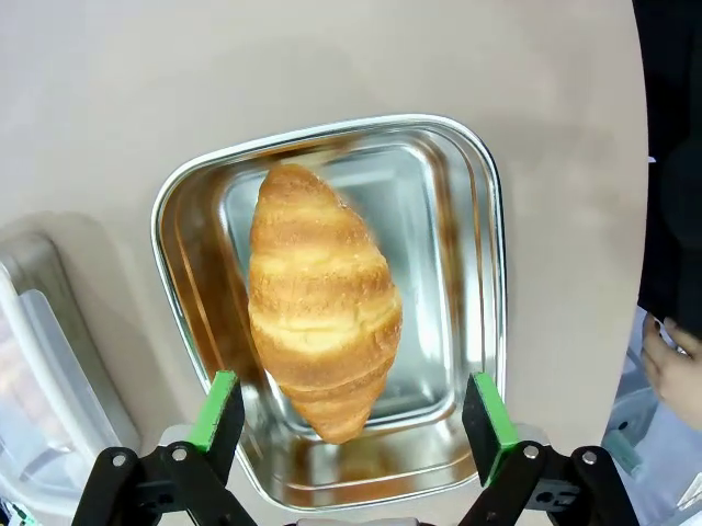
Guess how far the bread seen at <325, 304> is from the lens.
Roughly 5.9 in from the viewpoint.

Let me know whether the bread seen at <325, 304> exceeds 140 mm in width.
no

